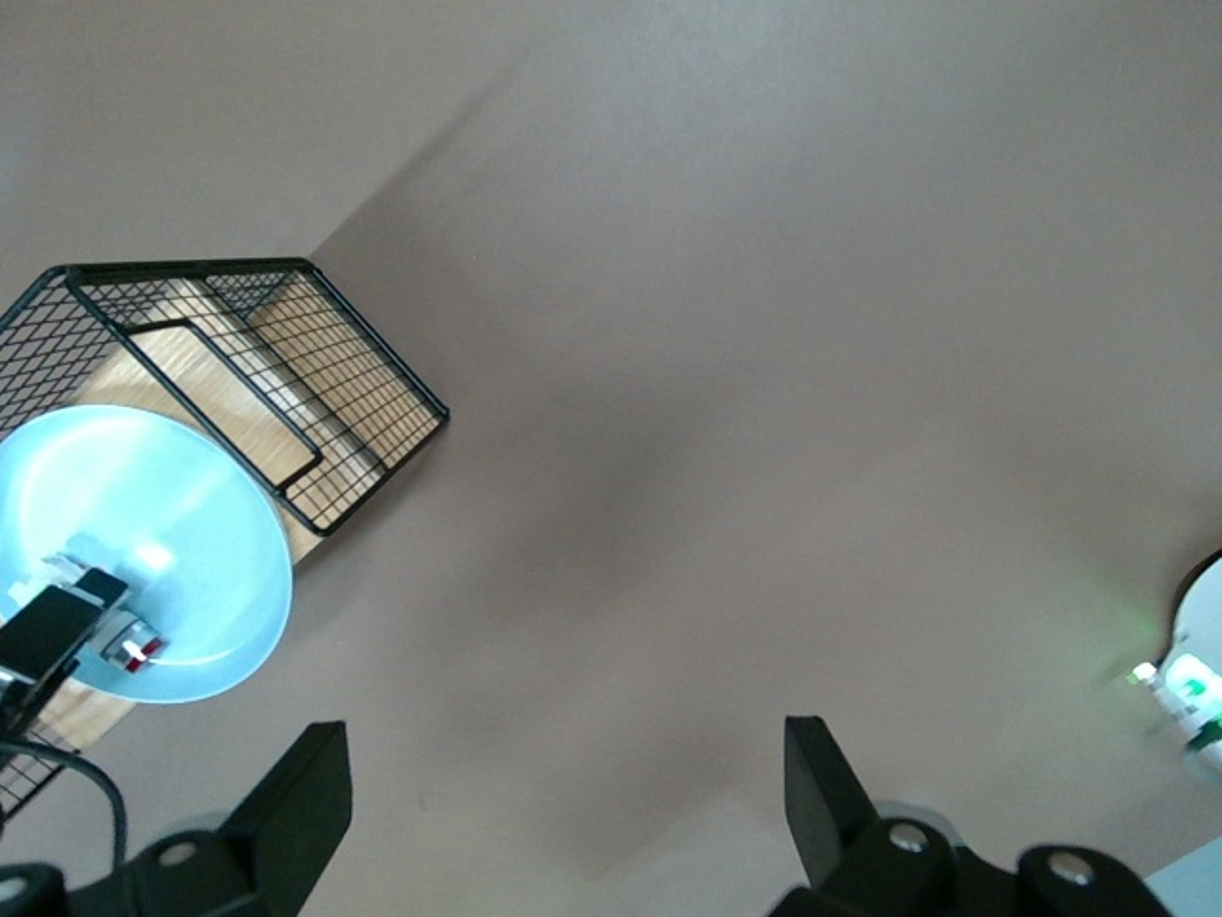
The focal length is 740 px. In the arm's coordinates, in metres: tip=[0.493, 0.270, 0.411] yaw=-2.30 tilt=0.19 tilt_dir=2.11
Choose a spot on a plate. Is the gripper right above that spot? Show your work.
Plate: pixel (117, 488)
Where the gripper would land: (626, 381)
Offset right in the picture ≈ -0.282 m
Offset up in the picture ≈ -0.028 m
Picture right, in the arm's axes = (cos(yaw), sin(yaw)) = (cos(-2.30), sin(-2.30)) = (-0.666, -0.746)
Picture up, in the arm's axes = (-sin(yaw), cos(yaw)) = (0.746, -0.666)
Move = offset right × picture right + offset up × picture up = -0.282 × (-0.666, -0.746) + (-0.028) × (0.746, -0.666) = (0.167, 0.229) m
Target = tip + move = (0.493, 0.270) + (0.167, 0.229) = (0.660, 0.499) m
Distance to move = √(0.167² + 0.229²) = 0.283 m
Lined up (within 0.02 m)? 0.283 ≥ 0.02, so no
